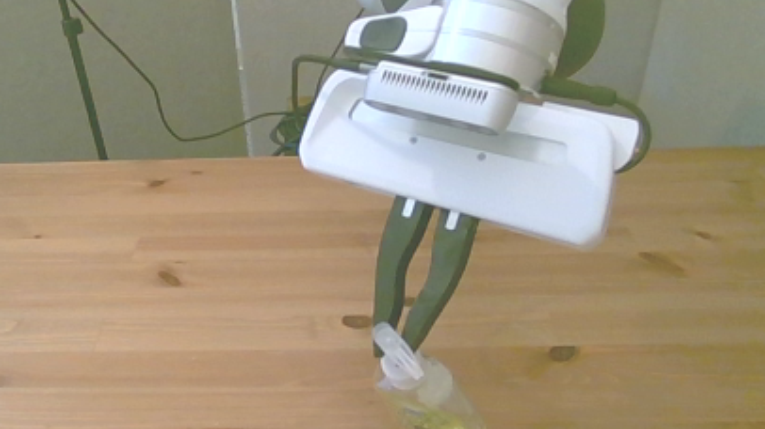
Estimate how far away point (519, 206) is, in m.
0.428
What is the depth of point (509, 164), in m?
0.435
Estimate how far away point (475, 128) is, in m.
0.450
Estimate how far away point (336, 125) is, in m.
0.491
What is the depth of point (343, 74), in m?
0.486
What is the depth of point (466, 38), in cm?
43.3
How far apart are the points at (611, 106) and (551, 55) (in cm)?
4.7
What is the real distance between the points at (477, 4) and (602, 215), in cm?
14.1
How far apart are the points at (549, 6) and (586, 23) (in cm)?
12.5
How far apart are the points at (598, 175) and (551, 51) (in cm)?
8.4
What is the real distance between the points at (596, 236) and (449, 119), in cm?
11.2
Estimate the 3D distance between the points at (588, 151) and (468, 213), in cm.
7.8
